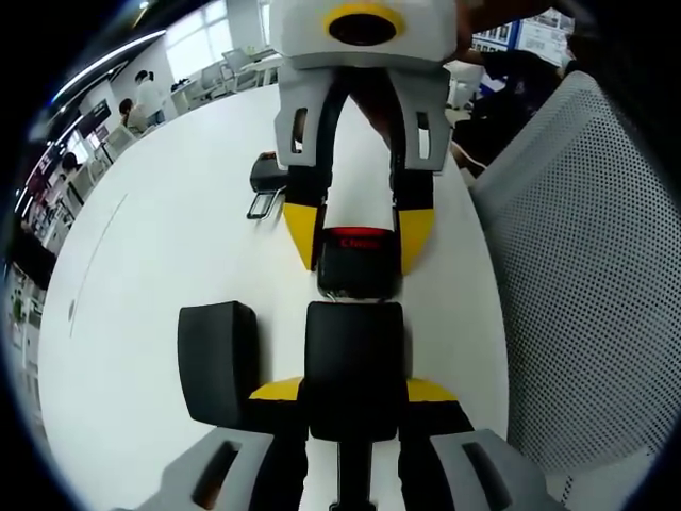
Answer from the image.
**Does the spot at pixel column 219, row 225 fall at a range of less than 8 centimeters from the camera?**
No

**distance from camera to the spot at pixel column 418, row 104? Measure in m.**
0.094 meters

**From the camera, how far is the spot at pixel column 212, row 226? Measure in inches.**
7.4 inches

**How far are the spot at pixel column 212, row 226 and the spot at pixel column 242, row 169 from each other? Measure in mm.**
85 millimeters

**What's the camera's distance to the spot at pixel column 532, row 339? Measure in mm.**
136 millimeters

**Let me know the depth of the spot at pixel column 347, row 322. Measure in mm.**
113 millimeters

